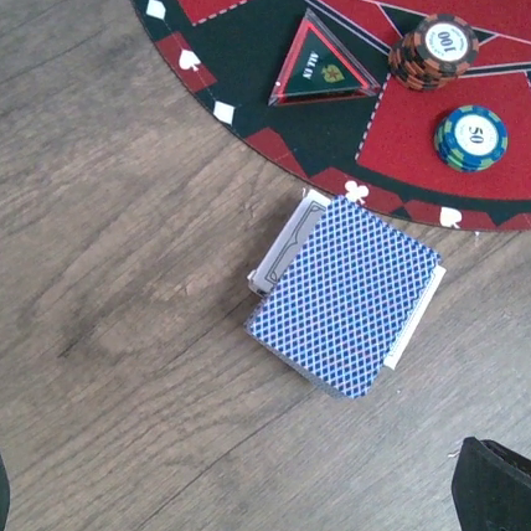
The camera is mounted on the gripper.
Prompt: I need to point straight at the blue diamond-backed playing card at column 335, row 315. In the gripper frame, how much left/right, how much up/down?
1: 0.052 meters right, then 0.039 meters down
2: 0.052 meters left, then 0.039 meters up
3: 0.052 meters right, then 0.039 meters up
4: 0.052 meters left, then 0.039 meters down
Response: 1

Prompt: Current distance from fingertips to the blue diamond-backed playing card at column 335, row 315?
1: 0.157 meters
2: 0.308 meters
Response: 1

